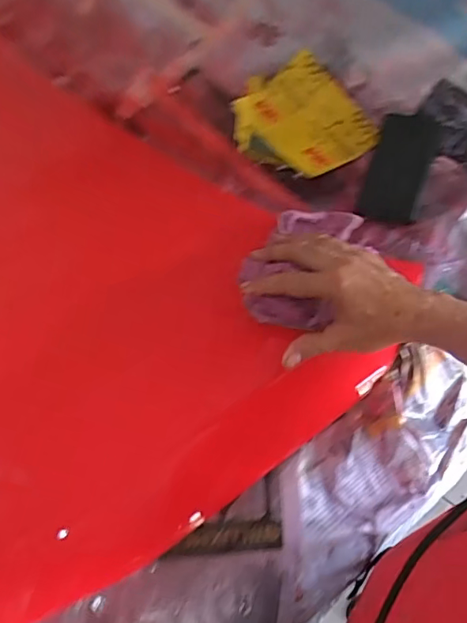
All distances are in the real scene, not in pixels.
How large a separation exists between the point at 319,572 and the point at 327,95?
53.6 centimetres

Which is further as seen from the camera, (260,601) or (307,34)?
(307,34)

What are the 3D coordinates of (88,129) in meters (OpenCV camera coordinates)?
(-0.162, -0.204, 0.629)

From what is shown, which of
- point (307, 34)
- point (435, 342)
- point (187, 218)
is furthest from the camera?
point (307, 34)

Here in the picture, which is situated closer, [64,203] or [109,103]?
[64,203]

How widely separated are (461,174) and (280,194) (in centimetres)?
21.1

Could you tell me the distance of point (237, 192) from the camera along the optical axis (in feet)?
1.931

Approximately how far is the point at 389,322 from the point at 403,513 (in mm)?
217

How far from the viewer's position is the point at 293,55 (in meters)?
0.630

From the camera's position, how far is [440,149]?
56.8cm

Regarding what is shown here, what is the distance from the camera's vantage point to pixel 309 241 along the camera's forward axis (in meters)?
0.473

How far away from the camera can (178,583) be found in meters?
0.420

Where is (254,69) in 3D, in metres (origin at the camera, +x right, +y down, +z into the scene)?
(0.031, -0.290, 0.648)

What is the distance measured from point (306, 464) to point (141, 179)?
0.369 metres

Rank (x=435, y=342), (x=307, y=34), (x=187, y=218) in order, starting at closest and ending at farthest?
(x=435, y=342)
(x=187, y=218)
(x=307, y=34)

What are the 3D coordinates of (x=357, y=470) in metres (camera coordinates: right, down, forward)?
(0.131, 0.168, 0.490)

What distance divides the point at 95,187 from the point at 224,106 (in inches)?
6.83

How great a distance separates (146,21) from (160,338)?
1.306 ft

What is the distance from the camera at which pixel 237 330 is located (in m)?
0.605

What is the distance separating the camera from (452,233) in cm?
53.0

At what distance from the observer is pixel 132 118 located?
647 mm

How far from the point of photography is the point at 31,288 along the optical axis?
1.950 feet
